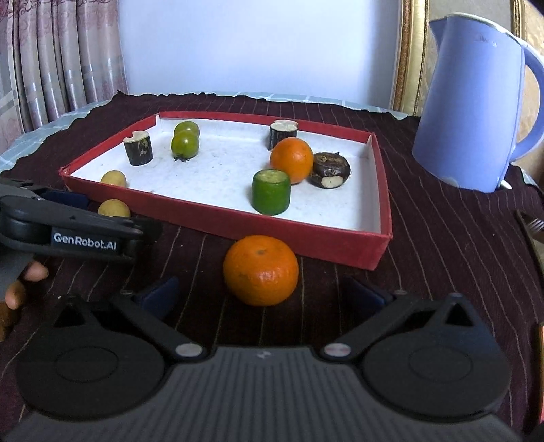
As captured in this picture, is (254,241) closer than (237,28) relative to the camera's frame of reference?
Yes

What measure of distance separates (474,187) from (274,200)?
0.265 meters

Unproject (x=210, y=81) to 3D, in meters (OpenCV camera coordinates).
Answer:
(-0.213, -0.538, 0.892)

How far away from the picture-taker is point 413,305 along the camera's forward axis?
0.242ft

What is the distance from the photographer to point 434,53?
1.498 feet

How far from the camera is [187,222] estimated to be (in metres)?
0.185

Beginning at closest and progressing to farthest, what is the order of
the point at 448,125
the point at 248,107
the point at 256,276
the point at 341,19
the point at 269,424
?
the point at 269,424 < the point at 256,276 < the point at 448,125 < the point at 248,107 < the point at 341,19

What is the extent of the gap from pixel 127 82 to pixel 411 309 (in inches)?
55.29

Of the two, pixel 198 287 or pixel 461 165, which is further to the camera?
pixel 461 165

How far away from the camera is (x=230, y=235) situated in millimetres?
179

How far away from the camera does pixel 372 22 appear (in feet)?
1.805

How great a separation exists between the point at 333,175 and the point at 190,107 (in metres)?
0.389

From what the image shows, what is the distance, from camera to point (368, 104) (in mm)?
728

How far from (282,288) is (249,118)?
251 mm

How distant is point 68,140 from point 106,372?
0.552 meters

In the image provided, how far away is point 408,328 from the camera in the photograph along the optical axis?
7.1 cm

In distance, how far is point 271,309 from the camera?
139 mm

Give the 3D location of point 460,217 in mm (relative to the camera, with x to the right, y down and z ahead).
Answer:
(201, 1, 202)

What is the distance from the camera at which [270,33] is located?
0.699 m

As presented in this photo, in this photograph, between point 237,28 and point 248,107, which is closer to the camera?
point 248,107

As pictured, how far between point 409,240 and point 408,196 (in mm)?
70

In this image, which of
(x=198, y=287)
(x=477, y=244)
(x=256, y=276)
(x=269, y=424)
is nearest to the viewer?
(x=269, y=424)

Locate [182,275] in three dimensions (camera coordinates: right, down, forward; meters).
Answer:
(-0.054, 0.039, 0.158)
